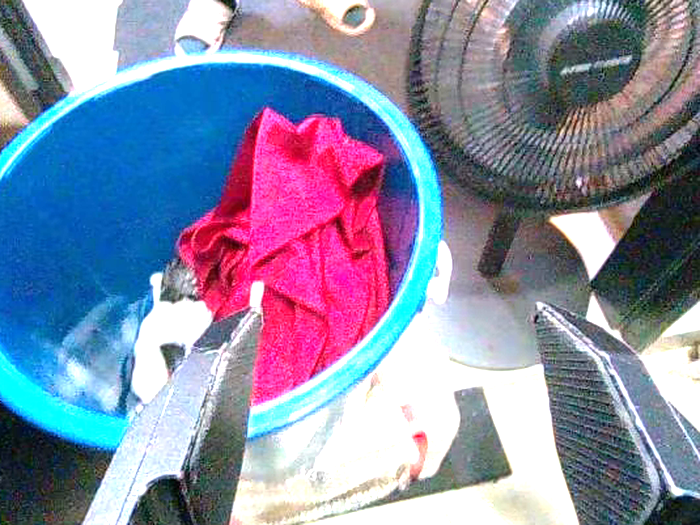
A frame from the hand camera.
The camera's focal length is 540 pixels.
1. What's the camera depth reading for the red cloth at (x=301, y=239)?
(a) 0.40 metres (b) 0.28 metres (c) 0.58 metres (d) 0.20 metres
(a)
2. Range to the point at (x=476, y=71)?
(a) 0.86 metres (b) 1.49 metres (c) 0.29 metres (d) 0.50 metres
(d)
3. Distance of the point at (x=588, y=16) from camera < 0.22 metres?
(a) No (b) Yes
(a)
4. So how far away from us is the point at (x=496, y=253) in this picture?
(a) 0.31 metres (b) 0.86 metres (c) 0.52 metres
(b)
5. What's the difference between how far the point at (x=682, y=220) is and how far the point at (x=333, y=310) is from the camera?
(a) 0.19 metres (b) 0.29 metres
(b)
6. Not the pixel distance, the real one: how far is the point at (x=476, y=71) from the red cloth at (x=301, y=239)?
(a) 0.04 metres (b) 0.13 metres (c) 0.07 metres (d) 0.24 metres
(d)
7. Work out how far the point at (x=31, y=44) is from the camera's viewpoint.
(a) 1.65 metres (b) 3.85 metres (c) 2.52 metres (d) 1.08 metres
(d)
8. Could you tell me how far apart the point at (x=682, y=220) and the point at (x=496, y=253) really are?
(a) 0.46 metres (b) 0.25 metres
(b)
